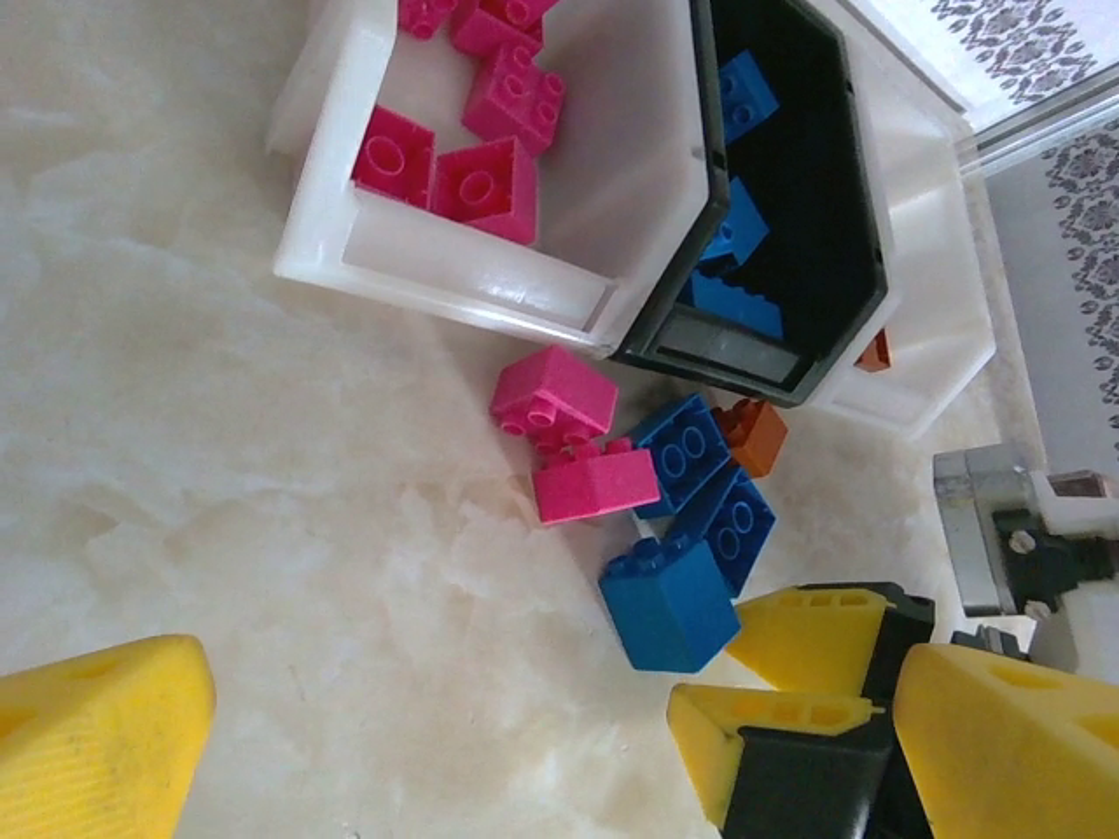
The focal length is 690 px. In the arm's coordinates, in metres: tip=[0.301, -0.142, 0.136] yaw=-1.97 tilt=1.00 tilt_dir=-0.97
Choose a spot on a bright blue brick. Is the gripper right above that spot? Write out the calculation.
Bright blue brick: pixel (674, 616)
Going straight down, the gripper lands at: (257, 665)
Gap right in the picture ≈ 0.132 m
Gap up in the picture ≈ 0.018 m
Picture right, in the arm's axes = (cos(yaw), sin(yaw)) = (cos(-1.97), sin(-1.97)) = (-0.389, -0.921)
Picture up, in the arm's axes = (-sin(yaw), cos(yaw)) = (0.921, -0.389)
Move = gap right × picture right + gap up × picture up = 0.132 × (-0.389, -0.921) + 0.018 × (0.921, -0.389) = (-0.035, -0.129) m
New position = tip + move = (0.301, -0.142) + (-0.035, -0.129) = (0.266, -0.271) m
Length of the move = √((-0.035)² + (-0.129)²) = 0.134 m
Lined up (within 0.02 m)? 0.134 ≥ 0.02, so no
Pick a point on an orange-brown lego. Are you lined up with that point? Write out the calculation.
Orange-brown lego: pixel (752, 427)
Going straight down, the gripper lands at: (257, 665)
Gap right in the picture ≈ 0.181 m
Gap up in the picture ≈ 0.098 m
Picture right, in the arm's axes = (cos(yaw), sin(yaw)) = (cos(-1.97), sin(-1.97)) = (-0.389, -0.921)
Picture up, in the arm's axes = (-sin(yaw), cos(yaw)) = (0.921, -0.389)
Move = gap right × picture right + gap up × picture up = 0.181 × (-0.389, -0.921) + 0.098 × (0.921, -0.389) = (0.020, -0.205) m
New position = tip + move = (0.301, -0.142) + (0.020, -0.205) = (0.321, -0.347) m
Length of the move = √(0.020² + (-0.205)²) = 0.206 m
Lined up (within 0.02 m)? 0.206 ≥ 0.02, so no
